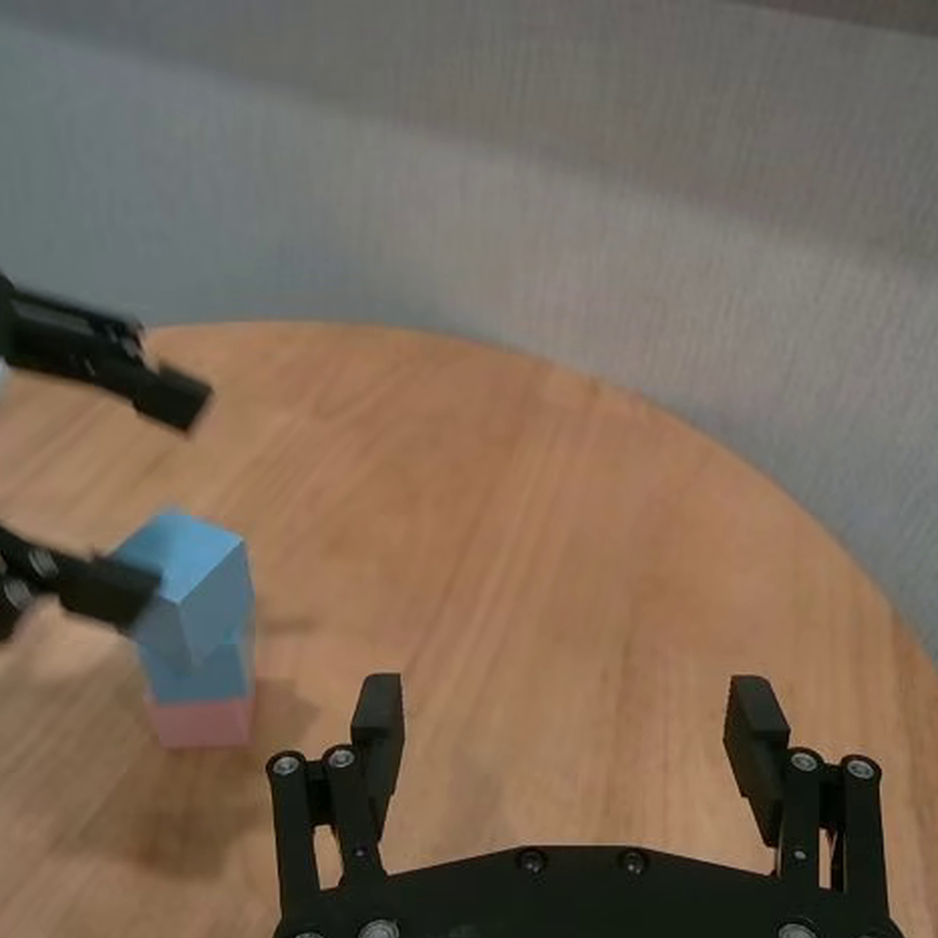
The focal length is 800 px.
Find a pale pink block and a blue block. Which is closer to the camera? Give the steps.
Pale pink block: at (188, 723), depth ≈ 27.1 cm
Blue block: at (202, 604), depth ≈ 22.9 cm
Depths: 22.9 < 27.1
Closer to the camera: blue block
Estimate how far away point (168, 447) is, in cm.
40.9
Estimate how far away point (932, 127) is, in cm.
33.2
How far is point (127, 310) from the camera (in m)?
0.70
